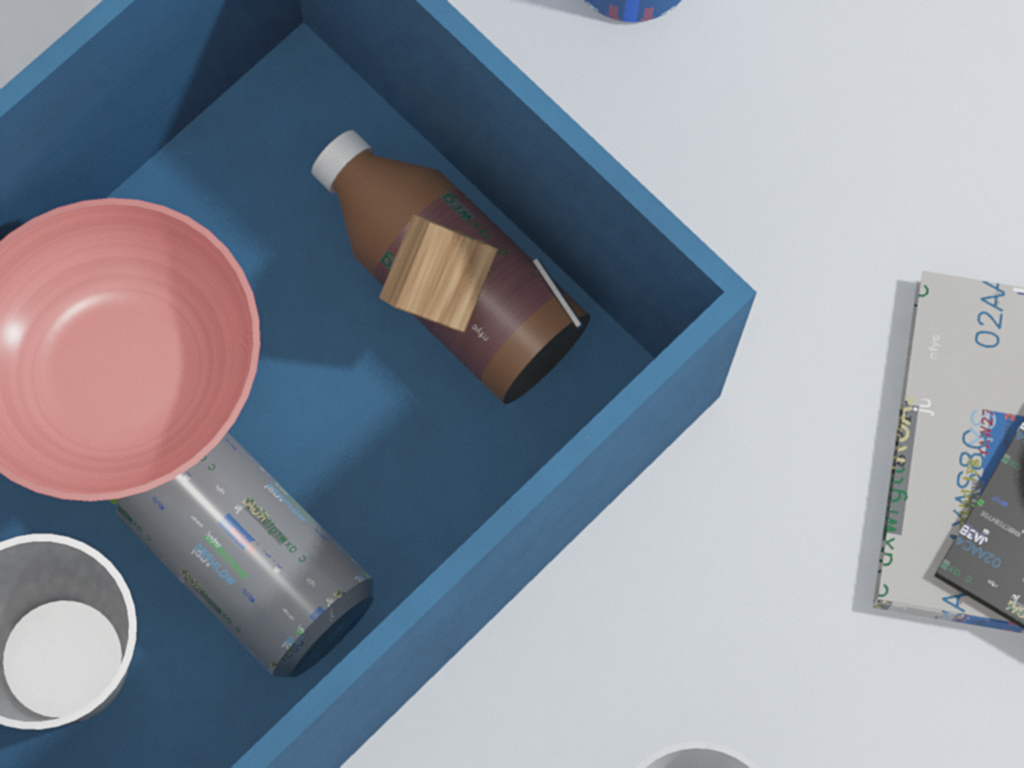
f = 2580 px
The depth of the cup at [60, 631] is 1.24 m.
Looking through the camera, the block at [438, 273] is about 1.21 m away.
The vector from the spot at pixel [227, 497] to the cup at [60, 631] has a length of 0.12 m.
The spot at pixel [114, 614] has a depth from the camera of 1.22 m.
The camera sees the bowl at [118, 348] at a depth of 1.22 m.
